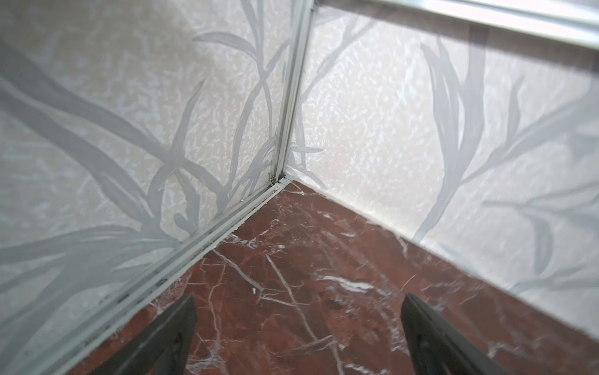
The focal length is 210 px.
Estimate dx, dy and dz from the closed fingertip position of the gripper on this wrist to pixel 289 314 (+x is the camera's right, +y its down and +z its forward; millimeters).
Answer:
(-12, 117, 202)

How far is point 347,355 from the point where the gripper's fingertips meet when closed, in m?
0.244

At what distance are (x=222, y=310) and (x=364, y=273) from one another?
0.241 meters

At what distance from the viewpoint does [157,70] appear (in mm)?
251

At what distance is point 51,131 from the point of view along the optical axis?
0.195m

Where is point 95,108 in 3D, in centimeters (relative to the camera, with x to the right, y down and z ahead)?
(-20.8, -7.5, 21.5)

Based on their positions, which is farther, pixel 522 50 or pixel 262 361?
pixel 522 50

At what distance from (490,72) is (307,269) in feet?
1.407

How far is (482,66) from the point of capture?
0.345 meters

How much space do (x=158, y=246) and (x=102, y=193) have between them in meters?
0.134

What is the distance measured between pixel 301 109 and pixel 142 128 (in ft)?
1.131

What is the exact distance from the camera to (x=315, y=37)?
442 millimetres

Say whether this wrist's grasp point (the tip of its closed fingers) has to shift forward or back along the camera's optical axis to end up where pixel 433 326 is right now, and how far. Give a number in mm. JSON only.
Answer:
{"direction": "back", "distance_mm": 22}

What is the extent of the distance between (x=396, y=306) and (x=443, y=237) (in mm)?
229

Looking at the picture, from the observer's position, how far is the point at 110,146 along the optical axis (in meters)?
0.241

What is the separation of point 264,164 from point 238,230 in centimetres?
21.2

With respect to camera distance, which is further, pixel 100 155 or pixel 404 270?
pixel 404 270

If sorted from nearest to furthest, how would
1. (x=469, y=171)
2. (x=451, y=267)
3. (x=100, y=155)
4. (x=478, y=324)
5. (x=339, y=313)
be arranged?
(x=100, y=155), (x=339, y=313), (x=478, y=324), (x=469, y=171), (x=451, y=267)

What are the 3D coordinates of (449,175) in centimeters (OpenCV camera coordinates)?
(30.6, -2.1, 42.8)

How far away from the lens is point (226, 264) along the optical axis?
1.091 feet

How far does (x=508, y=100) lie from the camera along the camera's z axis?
1.138 feet

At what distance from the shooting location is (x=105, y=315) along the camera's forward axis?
0.886 ft

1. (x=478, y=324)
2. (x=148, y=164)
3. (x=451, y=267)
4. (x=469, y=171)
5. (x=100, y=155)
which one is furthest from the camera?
(x=451, y=267)

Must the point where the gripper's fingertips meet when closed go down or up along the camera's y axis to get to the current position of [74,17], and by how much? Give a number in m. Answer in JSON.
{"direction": "up", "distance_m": 0.186}

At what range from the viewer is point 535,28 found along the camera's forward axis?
282 mm

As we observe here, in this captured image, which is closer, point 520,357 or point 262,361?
point 262,361

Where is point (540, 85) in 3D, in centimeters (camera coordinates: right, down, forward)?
(37.3, -14.6, 32.4)
